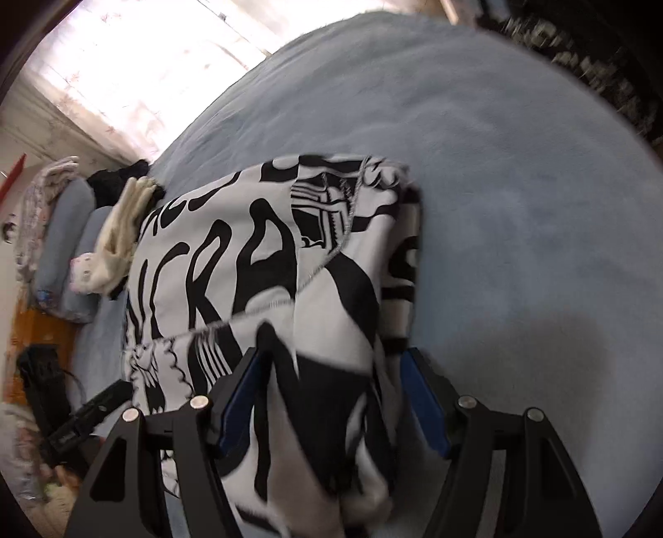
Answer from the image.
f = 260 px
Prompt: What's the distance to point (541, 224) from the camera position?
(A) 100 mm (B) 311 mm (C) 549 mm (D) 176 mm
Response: (A) 100 mm

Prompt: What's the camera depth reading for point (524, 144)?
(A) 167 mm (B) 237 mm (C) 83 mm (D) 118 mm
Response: (D) 118 mm

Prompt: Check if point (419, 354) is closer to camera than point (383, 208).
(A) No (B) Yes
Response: (B) Yes

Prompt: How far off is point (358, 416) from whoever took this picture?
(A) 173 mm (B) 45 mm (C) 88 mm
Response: (C) 88 mm

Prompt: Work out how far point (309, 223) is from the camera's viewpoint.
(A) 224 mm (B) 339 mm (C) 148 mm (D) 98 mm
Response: (C) 148 mm

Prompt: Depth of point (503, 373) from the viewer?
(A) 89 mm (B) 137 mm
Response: (A) 89 mm

